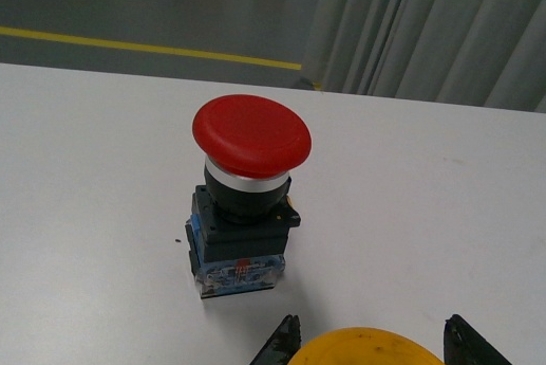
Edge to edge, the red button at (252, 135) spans 3.5 centimeters.
